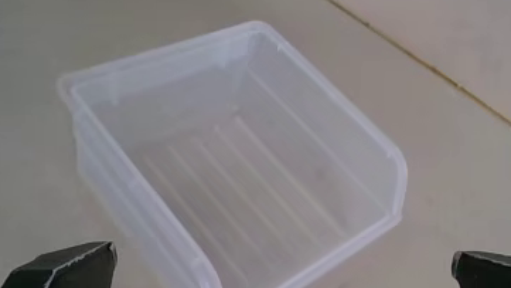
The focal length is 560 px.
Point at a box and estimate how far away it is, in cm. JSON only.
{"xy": [241, 179], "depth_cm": 25.3}
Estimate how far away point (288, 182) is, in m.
0.260
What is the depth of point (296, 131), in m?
0.269
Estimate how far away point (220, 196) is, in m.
0.244
